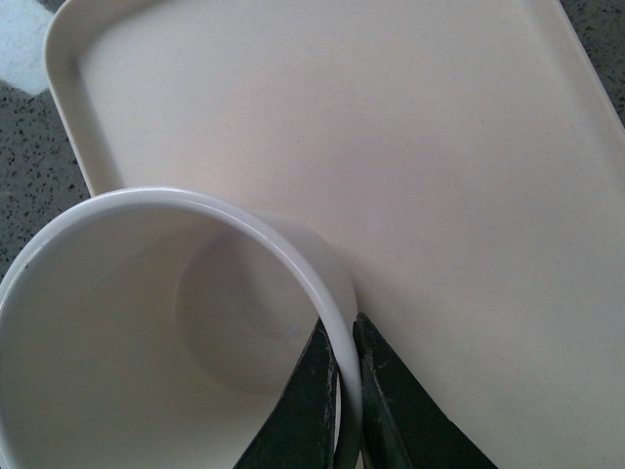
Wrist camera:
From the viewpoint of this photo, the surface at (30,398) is 95 millimeters away.
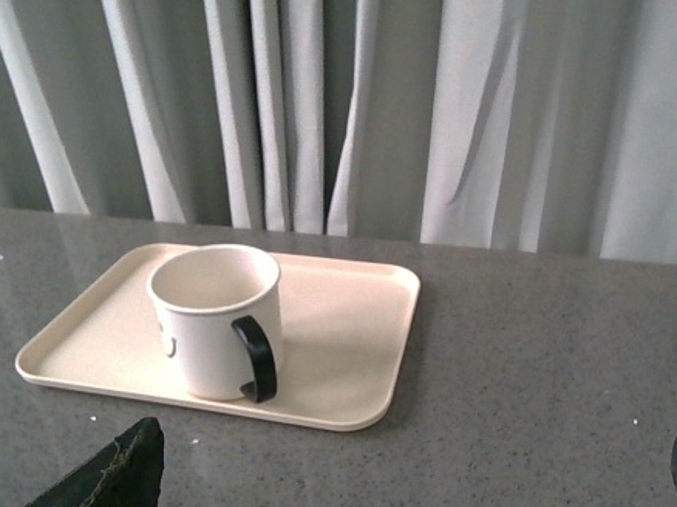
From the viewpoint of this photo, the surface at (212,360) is 420 millimeters away.
